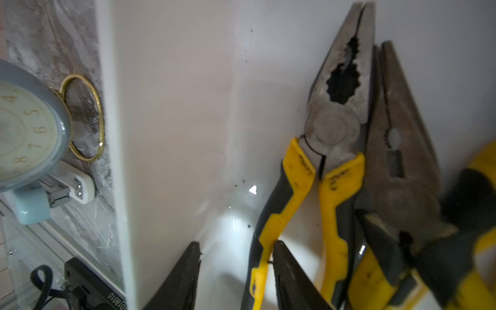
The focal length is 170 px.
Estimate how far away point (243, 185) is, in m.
0.11
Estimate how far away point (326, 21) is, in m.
0.08
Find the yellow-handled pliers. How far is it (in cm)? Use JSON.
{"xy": [324, 155], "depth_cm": 7.7}
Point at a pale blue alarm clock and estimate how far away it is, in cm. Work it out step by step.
Location: (35, 118)
Edges: (35, 77), (35, 222)
Size in pixels = 222 - 77 = 145 px
Real size: about 11.0 cm
Distance = focal length * real size / size in pixels = 170 * 11.0 / 145 = 12.9 cm
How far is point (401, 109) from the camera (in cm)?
6.3
